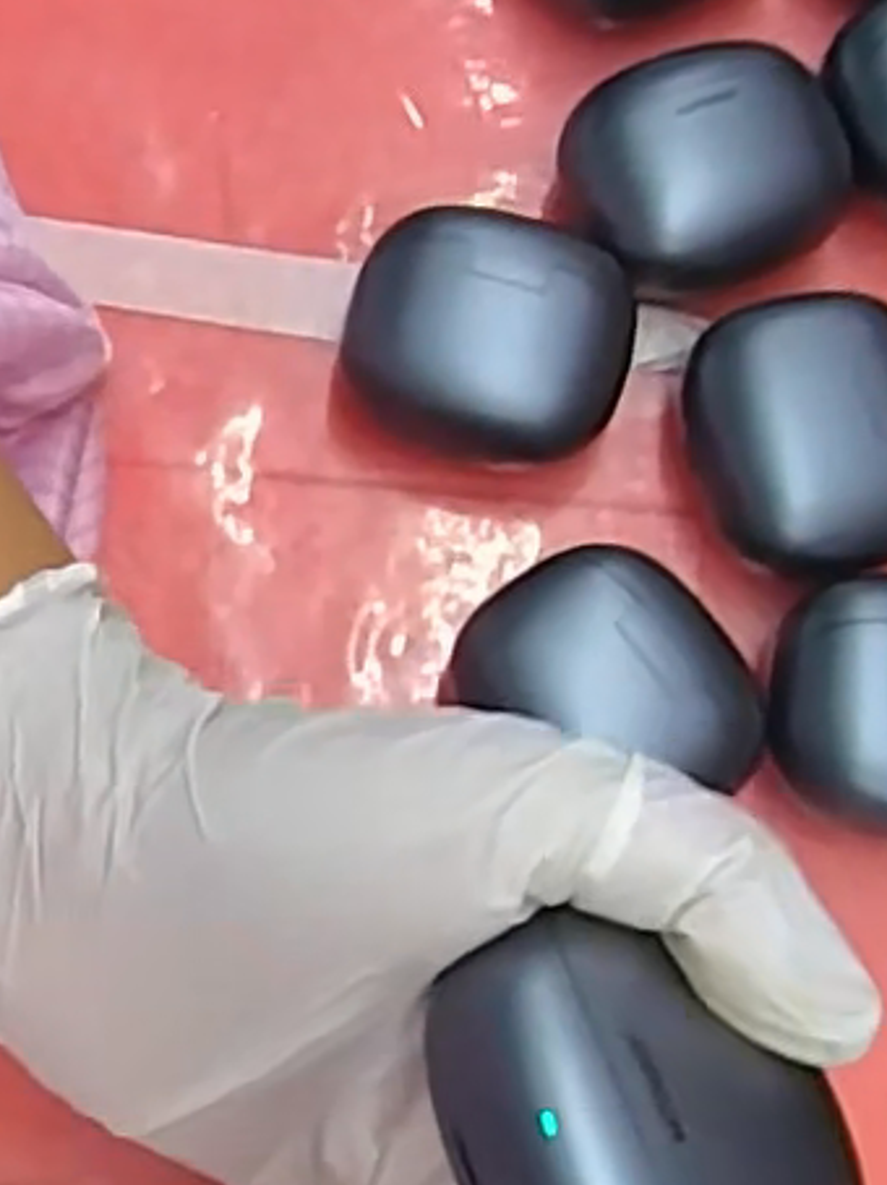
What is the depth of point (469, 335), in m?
0.30
